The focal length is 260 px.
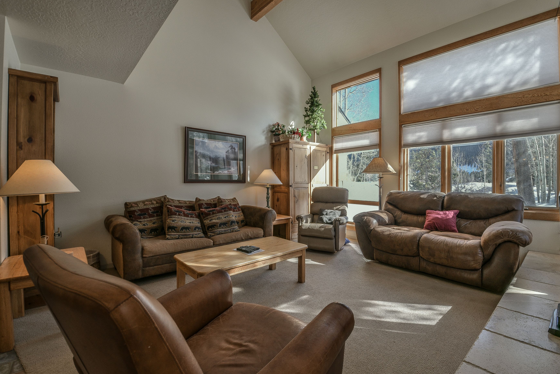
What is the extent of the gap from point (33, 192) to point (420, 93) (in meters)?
5.25

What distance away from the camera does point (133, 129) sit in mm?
3564

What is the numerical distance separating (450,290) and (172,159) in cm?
389

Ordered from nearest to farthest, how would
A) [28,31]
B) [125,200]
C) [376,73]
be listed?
1. [28,31]
2. [125,200]
3. [376,73]

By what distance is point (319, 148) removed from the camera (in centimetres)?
549

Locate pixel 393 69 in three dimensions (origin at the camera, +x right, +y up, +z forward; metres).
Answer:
(2.08, 2.15, 4.77)

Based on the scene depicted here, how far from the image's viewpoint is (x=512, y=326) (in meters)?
1.54

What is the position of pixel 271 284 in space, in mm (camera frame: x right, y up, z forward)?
(-96, -1064, 2836)

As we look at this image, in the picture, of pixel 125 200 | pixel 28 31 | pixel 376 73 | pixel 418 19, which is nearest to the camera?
pixel 28 31

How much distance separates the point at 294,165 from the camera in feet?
16.2

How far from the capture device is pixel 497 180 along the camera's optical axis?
3804 millimetres

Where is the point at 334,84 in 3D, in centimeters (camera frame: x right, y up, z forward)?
(118, 223, 568)

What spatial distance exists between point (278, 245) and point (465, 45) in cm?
416

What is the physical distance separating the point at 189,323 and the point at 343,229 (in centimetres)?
326

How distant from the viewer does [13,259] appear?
2059 millimetres

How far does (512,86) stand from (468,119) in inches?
24.3

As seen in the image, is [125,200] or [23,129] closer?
[23,129]

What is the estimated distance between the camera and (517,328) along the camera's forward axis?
1.51 m

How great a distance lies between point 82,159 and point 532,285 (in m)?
4.79

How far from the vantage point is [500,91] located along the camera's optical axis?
3.72m

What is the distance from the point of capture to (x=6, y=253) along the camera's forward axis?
2150 mm

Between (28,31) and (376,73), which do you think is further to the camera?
(376,73)

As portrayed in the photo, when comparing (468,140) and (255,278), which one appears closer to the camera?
(255,278)
